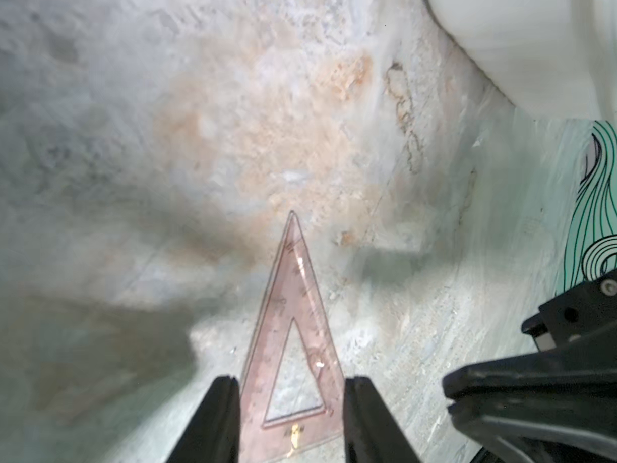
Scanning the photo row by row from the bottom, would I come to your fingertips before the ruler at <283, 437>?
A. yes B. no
B
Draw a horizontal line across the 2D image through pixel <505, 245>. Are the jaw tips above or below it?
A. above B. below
B
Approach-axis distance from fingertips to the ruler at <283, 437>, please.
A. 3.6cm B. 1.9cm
B
